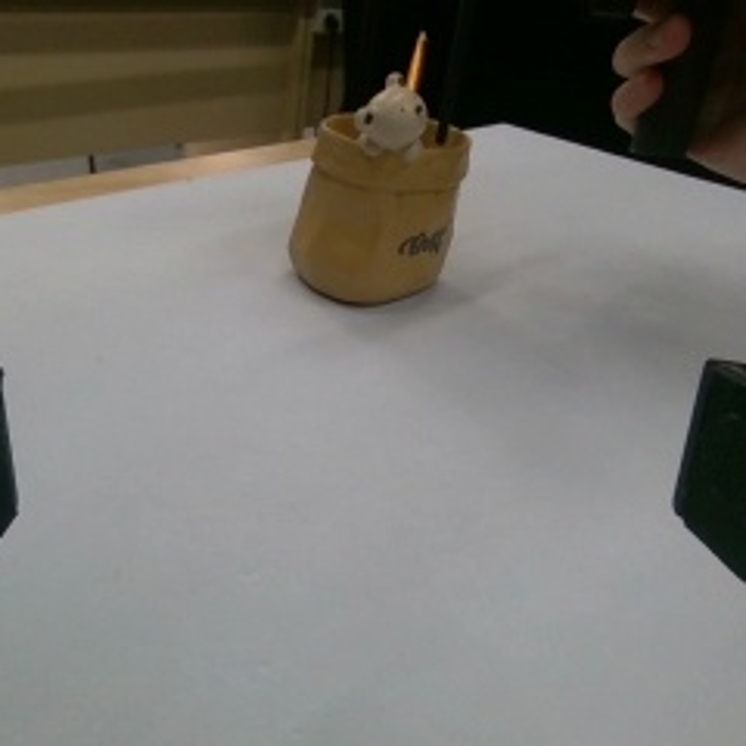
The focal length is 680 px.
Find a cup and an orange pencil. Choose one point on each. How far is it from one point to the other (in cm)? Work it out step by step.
Cup: pixel (371, 231), depth ≈ 31.6 cm
Orange pencil: pixel (421, 48), depth ≈ 36.3 cm
Gap across the image ≈ 11.4 cm
Depth gap = 36.3 - 31.6 = 4.7 cm
Total distance = √(gap across the image² + depth gap²) = √(11.4² + 4.7²) = 12.3 cm
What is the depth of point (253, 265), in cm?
37.2
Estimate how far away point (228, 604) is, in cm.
18.7
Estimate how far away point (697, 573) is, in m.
0.208
